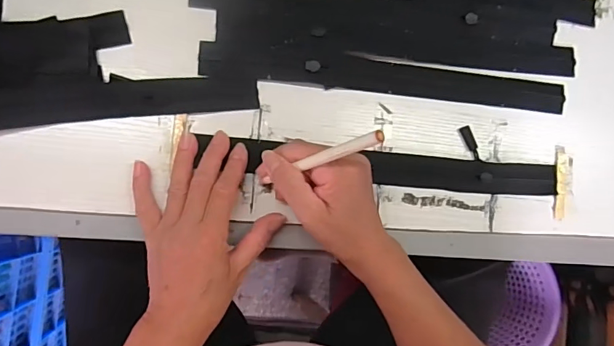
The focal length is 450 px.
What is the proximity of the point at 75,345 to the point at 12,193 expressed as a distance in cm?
20.2

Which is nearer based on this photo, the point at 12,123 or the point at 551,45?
the point at 12,123

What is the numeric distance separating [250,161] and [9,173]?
0.198 m

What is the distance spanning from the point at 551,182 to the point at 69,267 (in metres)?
0.511

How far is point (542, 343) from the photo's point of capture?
95.1 cm

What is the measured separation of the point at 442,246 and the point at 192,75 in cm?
28.1

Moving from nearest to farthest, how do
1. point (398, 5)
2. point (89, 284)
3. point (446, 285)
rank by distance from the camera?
point (398, 5), point (89, 284), point (446, 285)

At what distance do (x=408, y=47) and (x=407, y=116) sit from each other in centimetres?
6.5

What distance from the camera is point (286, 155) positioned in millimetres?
351

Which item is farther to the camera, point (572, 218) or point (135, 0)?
point (572, 218)

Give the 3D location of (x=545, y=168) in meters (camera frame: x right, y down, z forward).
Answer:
(0.231, -0.005, 0.454)

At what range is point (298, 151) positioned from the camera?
1.149ft

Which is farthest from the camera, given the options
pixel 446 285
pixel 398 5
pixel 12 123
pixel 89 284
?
pixel 446 285

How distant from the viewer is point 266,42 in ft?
1.319

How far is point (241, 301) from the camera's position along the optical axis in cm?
110.6

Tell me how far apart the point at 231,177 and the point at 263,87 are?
88 mm

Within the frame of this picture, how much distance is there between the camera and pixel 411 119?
0.432 meters

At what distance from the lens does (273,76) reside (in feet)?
1.327

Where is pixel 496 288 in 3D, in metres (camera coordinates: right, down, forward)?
(0.234, 0.144, 0.575)

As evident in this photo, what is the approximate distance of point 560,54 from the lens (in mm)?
466

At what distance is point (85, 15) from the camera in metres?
0.371

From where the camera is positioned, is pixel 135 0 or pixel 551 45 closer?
pixel 135 0

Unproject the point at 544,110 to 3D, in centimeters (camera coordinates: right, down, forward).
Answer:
(23.3, -6.2, 46.1)
